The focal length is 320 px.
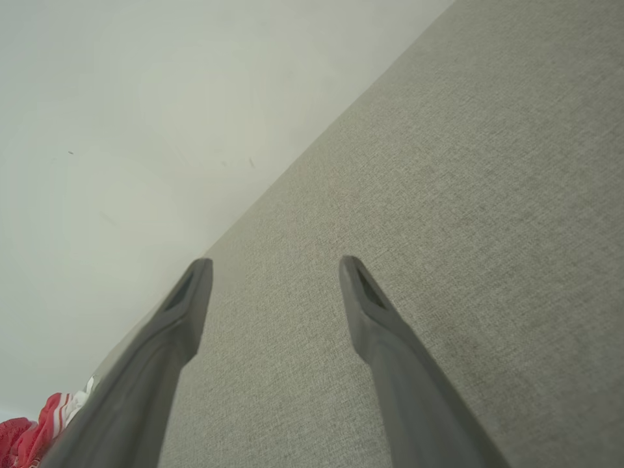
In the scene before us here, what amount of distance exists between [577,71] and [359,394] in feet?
0.693

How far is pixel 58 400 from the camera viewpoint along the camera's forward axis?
45.8cm

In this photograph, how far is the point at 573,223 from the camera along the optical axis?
0.141 meters

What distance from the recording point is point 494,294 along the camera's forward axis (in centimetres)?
14.7

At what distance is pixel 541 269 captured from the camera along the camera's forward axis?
14.0cm

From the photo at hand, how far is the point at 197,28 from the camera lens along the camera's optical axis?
464 millimetres

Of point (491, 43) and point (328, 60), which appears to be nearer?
point (491, 43)

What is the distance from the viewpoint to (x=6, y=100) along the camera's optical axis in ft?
1.519

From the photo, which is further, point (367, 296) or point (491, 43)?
point (491, 43)

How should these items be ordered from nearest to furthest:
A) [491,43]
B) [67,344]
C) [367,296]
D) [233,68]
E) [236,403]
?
[367,296] → [236,403] → [491,43] → [233,68] → [67,344]

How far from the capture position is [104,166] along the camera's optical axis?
541mm

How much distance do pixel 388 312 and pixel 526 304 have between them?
0.088 m

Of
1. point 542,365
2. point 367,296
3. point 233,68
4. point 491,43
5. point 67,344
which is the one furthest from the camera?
point 67,344

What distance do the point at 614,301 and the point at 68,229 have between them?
76.2 centimetres

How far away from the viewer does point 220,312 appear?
0.303 meters

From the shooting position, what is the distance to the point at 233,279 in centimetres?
32.3

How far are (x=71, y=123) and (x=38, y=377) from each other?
0.772 meters

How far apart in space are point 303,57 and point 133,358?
530 millimetres

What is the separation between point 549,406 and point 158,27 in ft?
1.913

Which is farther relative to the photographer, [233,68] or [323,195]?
[233,68]

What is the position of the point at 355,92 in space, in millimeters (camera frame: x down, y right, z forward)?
(-231, 70, 542)

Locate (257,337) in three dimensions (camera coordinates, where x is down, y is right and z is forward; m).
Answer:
(0.081, -0.042, 0.240)

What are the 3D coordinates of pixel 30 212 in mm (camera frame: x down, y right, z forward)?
(-44, -541, 561)
